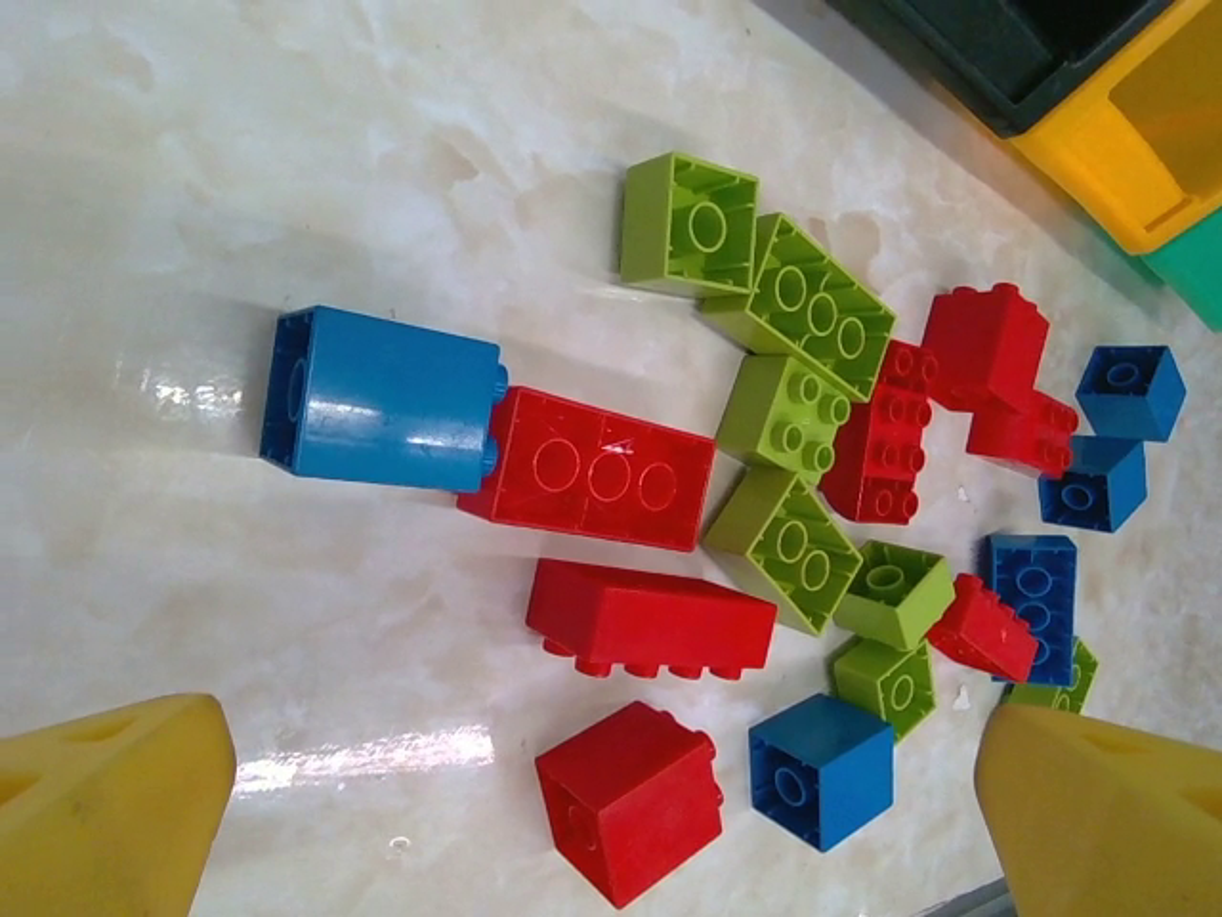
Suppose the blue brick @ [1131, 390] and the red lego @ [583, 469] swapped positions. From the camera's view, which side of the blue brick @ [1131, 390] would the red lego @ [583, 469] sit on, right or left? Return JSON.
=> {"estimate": "right"}
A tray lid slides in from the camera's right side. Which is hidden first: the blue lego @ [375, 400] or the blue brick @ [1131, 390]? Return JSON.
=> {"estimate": "the blue brick"}
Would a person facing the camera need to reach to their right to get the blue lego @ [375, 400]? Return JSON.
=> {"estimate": "yes"}
